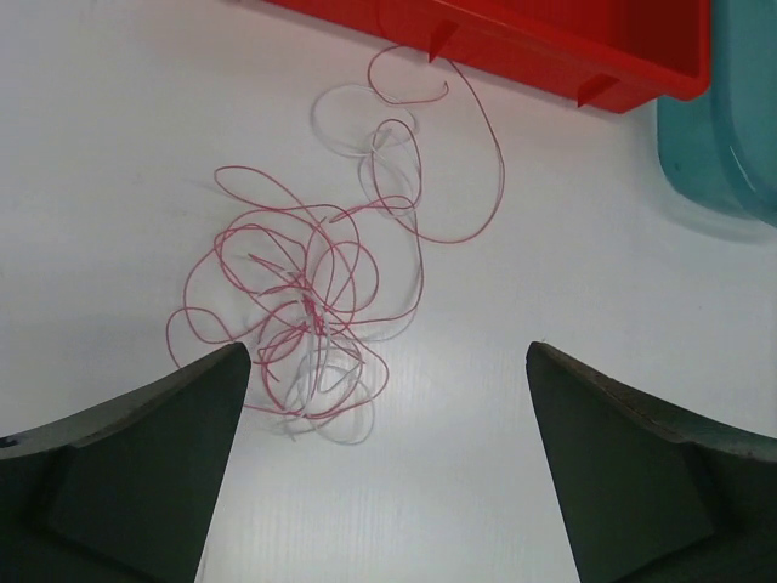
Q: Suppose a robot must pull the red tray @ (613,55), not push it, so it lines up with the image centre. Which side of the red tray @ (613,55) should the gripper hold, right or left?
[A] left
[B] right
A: A
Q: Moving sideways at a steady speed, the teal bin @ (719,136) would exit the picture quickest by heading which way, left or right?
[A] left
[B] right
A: B
